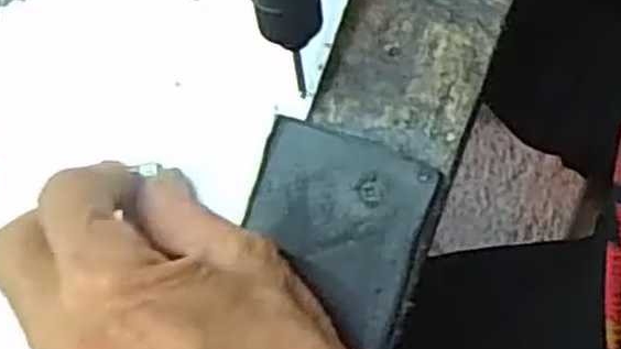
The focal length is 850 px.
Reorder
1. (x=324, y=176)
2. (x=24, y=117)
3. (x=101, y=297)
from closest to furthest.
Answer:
1. (x=101, y=297)
2. (x=324, y=176)
3. (x=24, y=117)

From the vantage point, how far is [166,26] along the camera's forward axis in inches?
11.93

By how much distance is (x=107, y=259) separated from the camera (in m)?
0.218

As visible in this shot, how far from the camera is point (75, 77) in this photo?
30.5 centimetres

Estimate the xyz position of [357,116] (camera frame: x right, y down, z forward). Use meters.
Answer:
(0.016, -0.020, 0.289)

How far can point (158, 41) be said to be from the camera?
30.3cm

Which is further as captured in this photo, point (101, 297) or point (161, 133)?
point (161, 133)

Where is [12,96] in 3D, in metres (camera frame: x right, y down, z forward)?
(-0.101, -0.027, 0.307)

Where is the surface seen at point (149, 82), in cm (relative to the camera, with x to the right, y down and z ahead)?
(-5.5, -3.2, 30.1)

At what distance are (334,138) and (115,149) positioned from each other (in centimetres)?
7.5

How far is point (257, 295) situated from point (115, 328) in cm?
3.6

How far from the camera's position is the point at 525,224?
3.068ft

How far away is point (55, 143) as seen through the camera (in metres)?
0.300

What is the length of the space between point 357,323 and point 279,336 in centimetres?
4.9

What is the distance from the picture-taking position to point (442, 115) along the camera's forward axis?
28.6 cm

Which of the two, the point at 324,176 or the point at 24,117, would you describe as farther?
the point at 24,117

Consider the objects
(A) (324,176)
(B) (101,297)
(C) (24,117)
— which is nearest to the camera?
(B) (101,297)

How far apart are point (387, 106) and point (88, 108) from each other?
10.2 centimetres

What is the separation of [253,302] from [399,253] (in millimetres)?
59

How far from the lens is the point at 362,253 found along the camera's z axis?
0.266 metres

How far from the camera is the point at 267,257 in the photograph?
23.9 cm

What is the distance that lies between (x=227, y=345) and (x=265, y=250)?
0.116 ft
